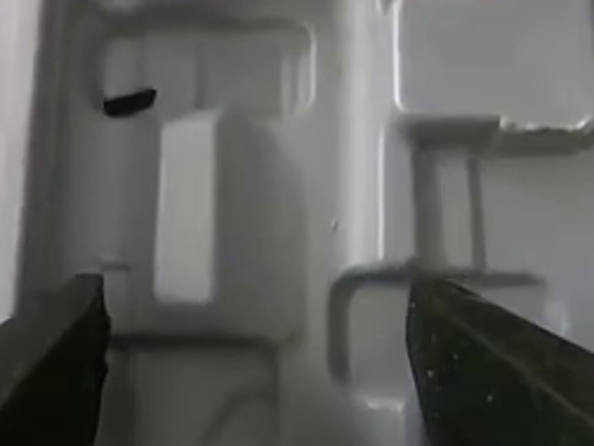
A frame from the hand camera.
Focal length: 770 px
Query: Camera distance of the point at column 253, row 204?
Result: about 11.4 cm
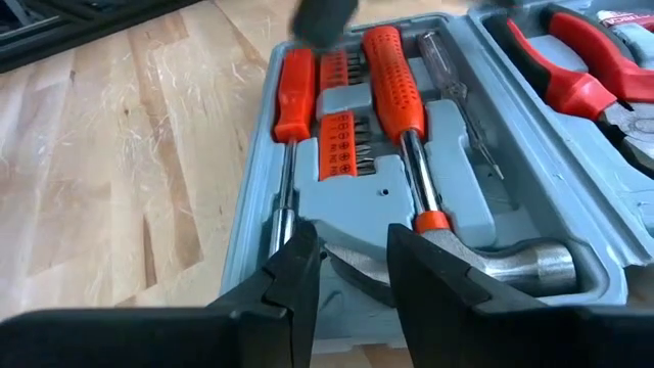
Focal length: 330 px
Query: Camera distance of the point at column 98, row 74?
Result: about 22.6 cm
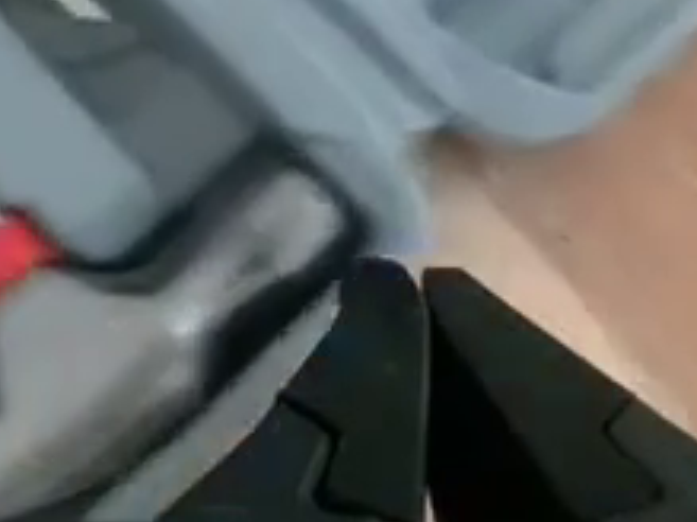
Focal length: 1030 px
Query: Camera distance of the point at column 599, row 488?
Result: about 6.4 cm
